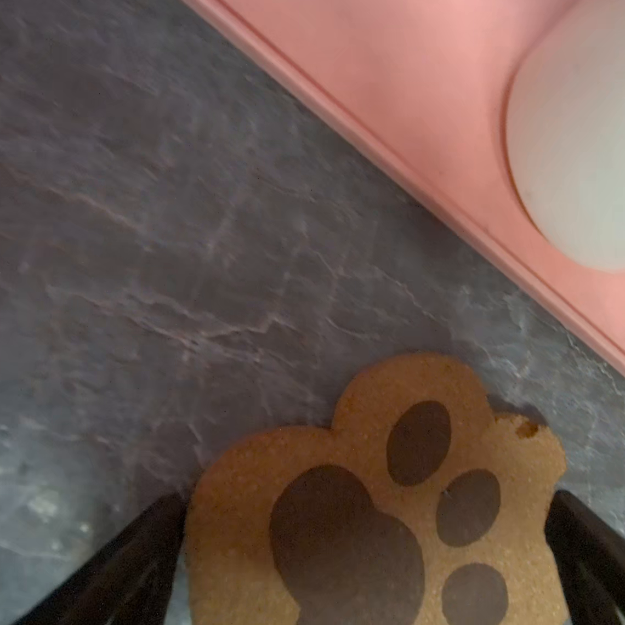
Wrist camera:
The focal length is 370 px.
Check whether the end effector's approach axis comes within 3 cm of the paw-print coaster at (367, 526). (Y/N)

Y

Is the gripper going to be short of the salmon-pink low-rimmed tray at (396, 52) even after moving 20 cm in the direction it points? (Y/N)

N

so is the salmon-pink low-rimmed tray at (396, 52) left of the tool tip or what
(Y/N)

N

The paw-print coaster at (367, 526): how far in front of the fingers, along the direction the hand points in centimeters? Reply in plain English.

Looking down the gripper's axis, the fingertips are behind the paw-print coaster at (367, 526) by 0.7 cm.

